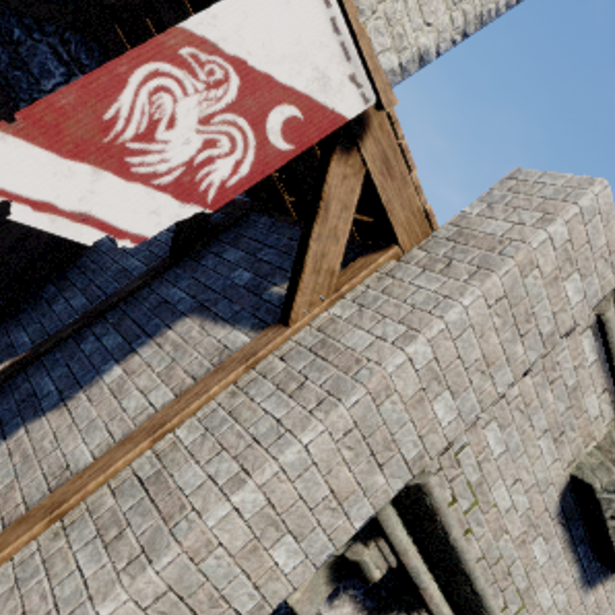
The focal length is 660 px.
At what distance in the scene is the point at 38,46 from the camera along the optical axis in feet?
28.5

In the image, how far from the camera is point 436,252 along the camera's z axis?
5.33 m

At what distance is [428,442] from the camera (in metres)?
4.84

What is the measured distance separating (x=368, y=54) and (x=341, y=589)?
165 inches

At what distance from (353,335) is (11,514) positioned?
283cm

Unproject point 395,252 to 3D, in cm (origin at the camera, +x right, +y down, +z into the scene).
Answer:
(75, -47, 555)

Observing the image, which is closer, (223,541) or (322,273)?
(223,541)

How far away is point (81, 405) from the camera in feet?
19.1

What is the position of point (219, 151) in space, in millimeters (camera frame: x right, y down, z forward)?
(-568, -1028, 4311)

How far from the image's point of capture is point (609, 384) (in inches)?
231

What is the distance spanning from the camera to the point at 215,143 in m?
4.28

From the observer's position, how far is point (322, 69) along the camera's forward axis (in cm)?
452

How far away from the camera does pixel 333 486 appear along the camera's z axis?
4476mm

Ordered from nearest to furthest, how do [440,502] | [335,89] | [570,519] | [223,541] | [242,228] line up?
[223,541] < [335,89] < [440,502] < [570,519] < [242,228]

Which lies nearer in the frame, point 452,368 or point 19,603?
point 19,603

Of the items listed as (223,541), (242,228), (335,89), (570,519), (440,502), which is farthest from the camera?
(242,228)

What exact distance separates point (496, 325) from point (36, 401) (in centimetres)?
422

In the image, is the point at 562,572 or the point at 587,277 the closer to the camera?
the point at 587,277

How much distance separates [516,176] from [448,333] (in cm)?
195

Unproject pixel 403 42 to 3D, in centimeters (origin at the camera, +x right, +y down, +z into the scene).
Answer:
(171, -471, 1148)

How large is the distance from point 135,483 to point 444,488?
2284 millimetres

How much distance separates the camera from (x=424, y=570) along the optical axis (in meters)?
5.33

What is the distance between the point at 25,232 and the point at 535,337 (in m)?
6.50
